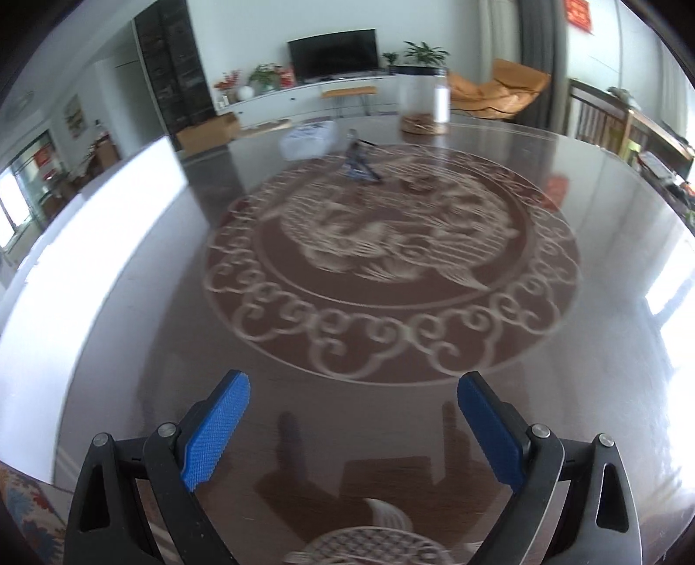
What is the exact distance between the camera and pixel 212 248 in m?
0.232

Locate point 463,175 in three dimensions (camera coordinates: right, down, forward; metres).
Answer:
(0.128, -0.120, 0.263)

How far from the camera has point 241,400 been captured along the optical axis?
9.8 cm

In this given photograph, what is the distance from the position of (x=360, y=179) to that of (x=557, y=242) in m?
0.207

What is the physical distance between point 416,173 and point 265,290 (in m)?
0.202

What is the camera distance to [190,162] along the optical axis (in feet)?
1.578

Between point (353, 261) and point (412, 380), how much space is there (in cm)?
9.4

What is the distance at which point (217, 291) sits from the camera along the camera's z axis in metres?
0.192

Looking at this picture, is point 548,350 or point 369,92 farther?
point 369,92

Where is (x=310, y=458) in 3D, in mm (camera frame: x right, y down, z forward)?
(-18, 84, 108)

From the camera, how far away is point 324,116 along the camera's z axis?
237.6 centimetres

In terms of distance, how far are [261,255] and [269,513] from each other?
0.601 ft

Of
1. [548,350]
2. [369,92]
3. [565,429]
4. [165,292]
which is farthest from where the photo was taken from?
[369,92]

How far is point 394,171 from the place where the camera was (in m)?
0.282

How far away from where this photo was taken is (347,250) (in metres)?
0.200

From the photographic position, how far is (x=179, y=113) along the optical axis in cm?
235.1

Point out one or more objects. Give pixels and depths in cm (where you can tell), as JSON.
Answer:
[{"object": "clear jar", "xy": [422, 104]}, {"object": "white box", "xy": [107, 225]}, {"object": "dark table", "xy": [150, 348], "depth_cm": 16.4}, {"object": "white packet", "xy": [309, 138], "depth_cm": 31.8}]

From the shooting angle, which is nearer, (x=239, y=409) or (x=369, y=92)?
(x=239, y=409)
